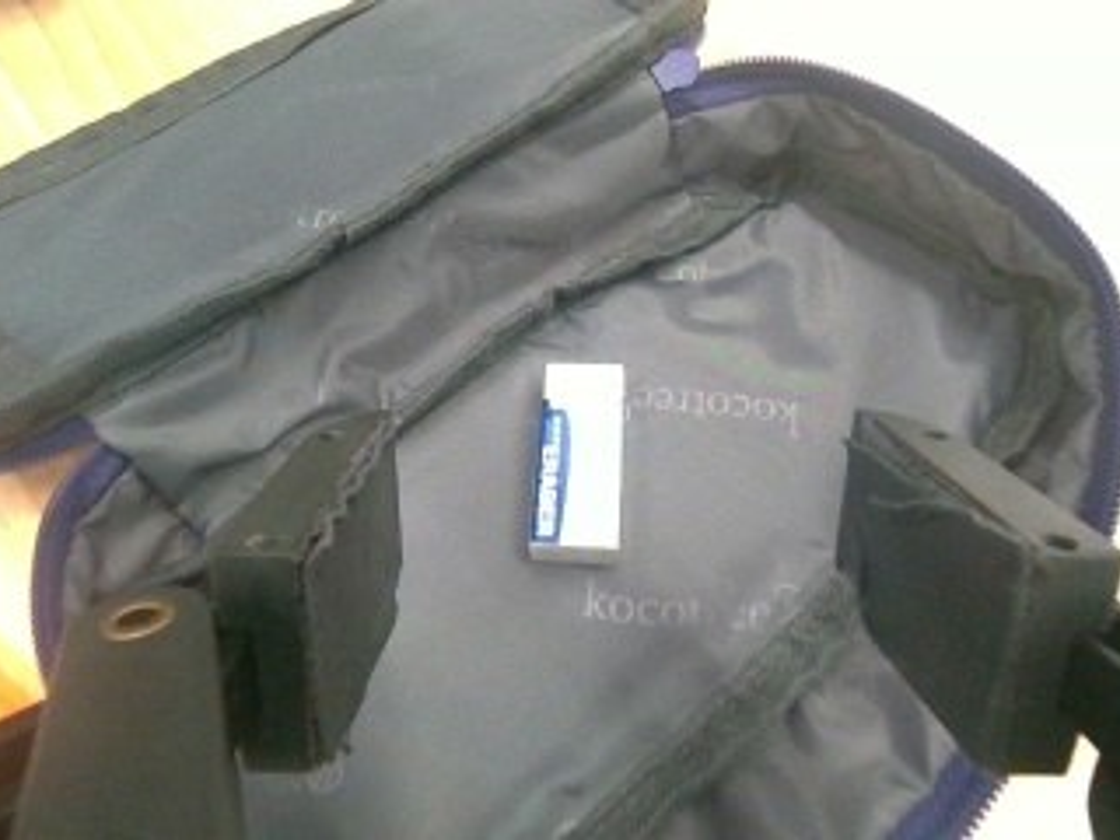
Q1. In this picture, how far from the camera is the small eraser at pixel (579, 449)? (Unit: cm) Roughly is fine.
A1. 16

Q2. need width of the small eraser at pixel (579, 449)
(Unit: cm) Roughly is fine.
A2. 2

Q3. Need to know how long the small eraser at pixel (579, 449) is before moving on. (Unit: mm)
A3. 43

